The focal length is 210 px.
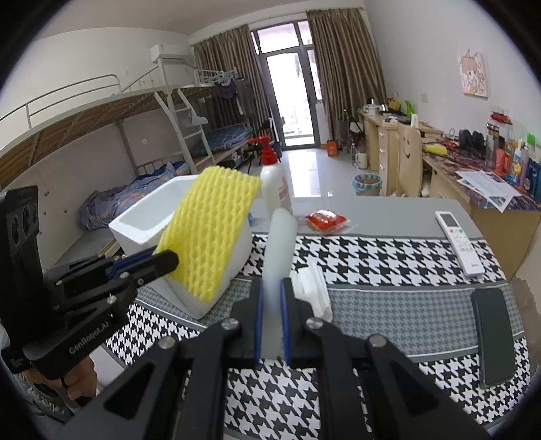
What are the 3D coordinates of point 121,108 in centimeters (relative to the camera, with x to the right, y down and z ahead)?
(-153.9, -124.8, 142.0)

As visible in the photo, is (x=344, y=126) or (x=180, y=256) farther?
(x=344, y=126)

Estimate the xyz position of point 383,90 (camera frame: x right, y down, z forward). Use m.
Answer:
(1.877, -2.342, 2.513)

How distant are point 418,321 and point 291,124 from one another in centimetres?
402.6

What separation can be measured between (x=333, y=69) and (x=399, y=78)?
49.50 inches

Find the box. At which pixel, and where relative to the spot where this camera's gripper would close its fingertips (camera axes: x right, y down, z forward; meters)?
(142, 223), offset (-0.236, -0.048, 0.197)

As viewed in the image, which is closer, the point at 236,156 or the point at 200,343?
the point at 200,343

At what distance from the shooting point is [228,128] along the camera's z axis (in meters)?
3.402

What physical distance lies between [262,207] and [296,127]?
3662mm

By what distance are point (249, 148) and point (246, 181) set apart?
344.8cm

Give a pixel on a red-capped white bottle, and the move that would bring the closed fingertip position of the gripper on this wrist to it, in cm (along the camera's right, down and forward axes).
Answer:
(274, 183), offset (0.4, -12.0, 23.2)

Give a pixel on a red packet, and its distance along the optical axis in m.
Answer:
(326, 220), 0.396 m

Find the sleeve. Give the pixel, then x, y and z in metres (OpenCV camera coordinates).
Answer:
[210, 234], at (-0.048, 0.003, 0.158)

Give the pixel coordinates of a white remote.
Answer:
(460,240)

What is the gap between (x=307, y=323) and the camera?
0.080 m

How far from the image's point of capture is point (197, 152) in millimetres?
3004

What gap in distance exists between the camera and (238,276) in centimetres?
35.5

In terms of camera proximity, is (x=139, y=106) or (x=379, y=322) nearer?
(x=379, y=322)

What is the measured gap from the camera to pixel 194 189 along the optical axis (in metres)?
0.171

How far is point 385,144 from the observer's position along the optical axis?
1.493 m

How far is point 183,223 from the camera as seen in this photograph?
16.0 centimetres

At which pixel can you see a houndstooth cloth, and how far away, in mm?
(372, 257), 326 mm

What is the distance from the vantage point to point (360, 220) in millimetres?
417
